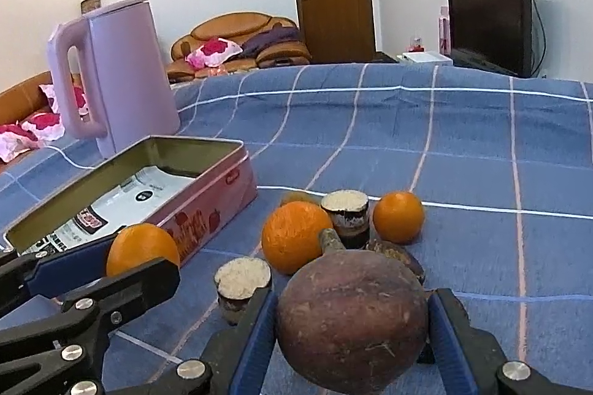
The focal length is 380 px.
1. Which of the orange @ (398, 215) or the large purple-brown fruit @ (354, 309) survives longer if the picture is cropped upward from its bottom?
the orange
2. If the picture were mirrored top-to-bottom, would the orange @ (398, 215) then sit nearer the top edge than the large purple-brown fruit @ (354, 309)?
no
